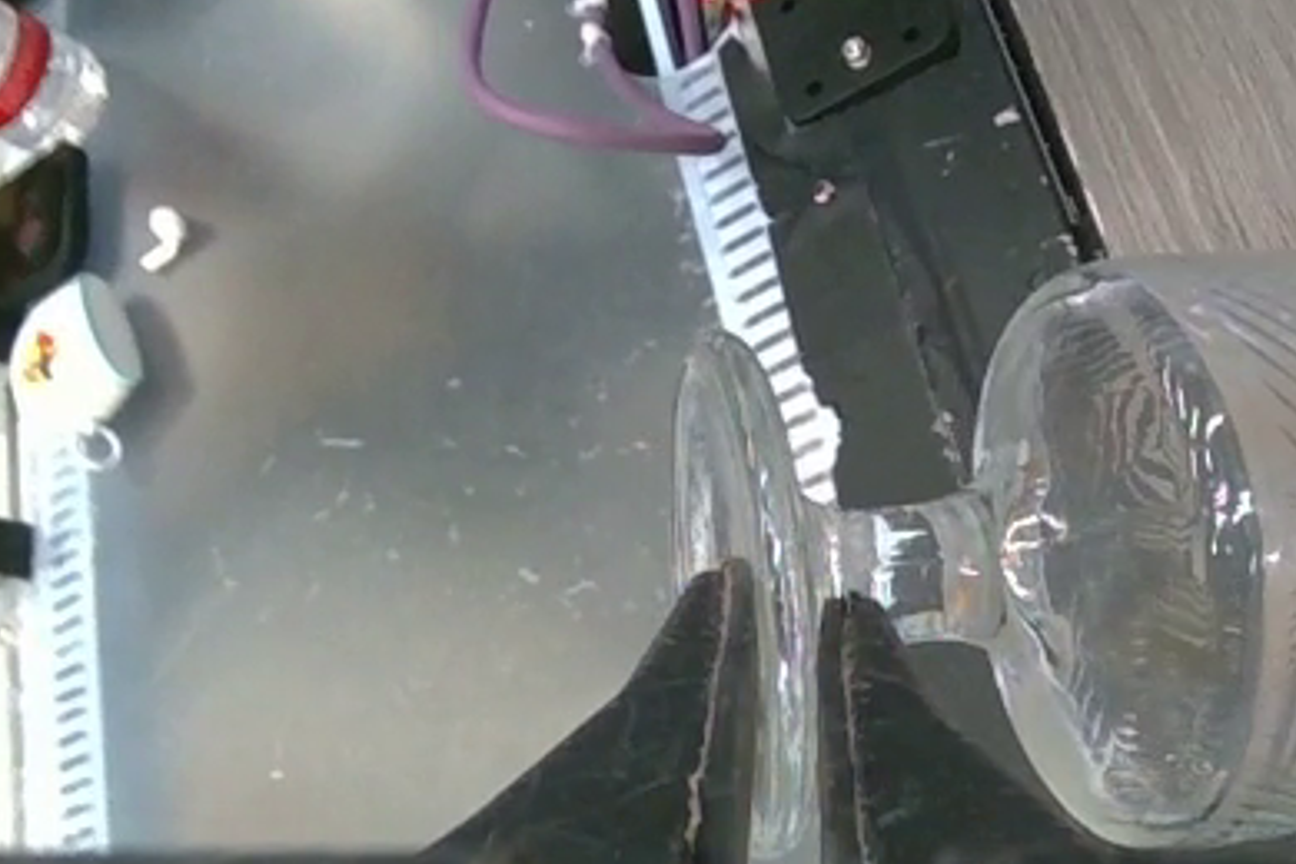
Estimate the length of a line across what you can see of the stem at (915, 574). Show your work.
Actual size ≈ 1.4 cm
Edge pixels: (907, 506), (924, 638)
Apparent size = √((924 - 907)² + (638 - 506)²) = 133 px
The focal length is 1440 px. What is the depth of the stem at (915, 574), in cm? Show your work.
Distance = focal length × actual size / apparent size = 1440 × 1.4 / 133 = 15.2 cm
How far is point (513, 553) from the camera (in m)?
0.542
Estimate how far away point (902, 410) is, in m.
0.482
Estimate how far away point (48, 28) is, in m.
0.739
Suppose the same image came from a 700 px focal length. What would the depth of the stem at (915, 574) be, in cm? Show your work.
Distance = focal length × actual size / apparent size = 700 × 1.4 / 133 = 7.4 cm
